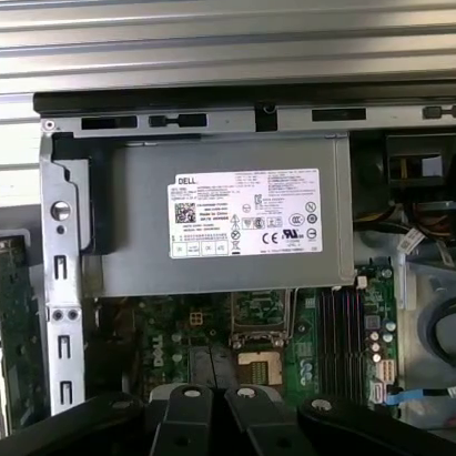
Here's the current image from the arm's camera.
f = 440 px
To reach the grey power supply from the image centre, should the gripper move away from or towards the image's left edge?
Towards
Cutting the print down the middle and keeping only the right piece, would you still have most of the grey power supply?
No
